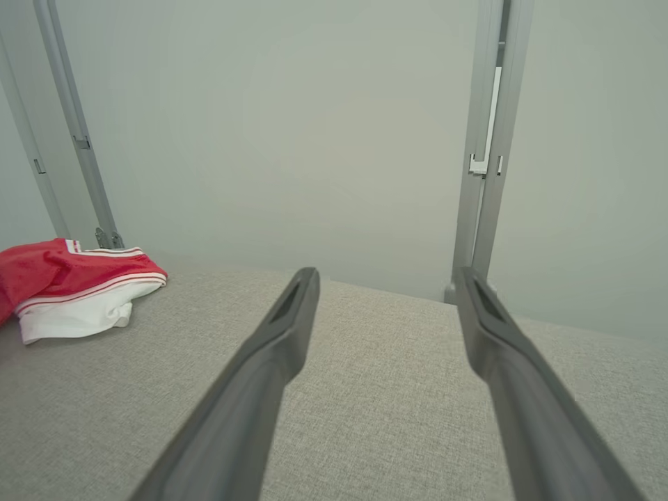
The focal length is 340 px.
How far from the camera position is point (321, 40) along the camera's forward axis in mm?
540

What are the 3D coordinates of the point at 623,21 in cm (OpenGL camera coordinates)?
(36.1, 28.8, -37.3)

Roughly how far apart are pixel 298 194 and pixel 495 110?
0.374 meters

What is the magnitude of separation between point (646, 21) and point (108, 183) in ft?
3.433

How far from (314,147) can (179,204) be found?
1.198 ft

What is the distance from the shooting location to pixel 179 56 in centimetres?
65.0

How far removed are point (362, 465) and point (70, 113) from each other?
93.7 centimetres

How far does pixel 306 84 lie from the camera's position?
1.901 ft

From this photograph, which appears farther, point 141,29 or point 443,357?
point 141,29

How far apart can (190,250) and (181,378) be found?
621mm

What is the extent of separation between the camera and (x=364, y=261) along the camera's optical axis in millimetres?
674

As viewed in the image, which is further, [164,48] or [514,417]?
[164,48]

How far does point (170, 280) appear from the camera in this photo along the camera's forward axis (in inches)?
17.04

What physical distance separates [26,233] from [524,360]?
0.963 meters

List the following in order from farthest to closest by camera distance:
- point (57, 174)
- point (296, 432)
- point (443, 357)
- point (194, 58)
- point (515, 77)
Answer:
point (57, 174)
point (194, 58)
point (515, 77)
point (443, 357)
point (296, 432)

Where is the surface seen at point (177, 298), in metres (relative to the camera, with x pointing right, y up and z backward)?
(-0.167, -0.052, -0.390)

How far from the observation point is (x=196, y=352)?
30.4 centimetres

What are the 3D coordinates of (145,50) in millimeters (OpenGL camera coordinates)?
(-356, 379, -673)

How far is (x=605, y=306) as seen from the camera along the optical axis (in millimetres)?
524

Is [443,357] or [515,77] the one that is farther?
[515,77]

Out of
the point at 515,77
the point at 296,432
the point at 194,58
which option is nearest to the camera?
the point at 296,432

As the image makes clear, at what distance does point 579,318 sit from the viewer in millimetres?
551

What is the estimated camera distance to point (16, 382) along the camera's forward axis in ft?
0.932
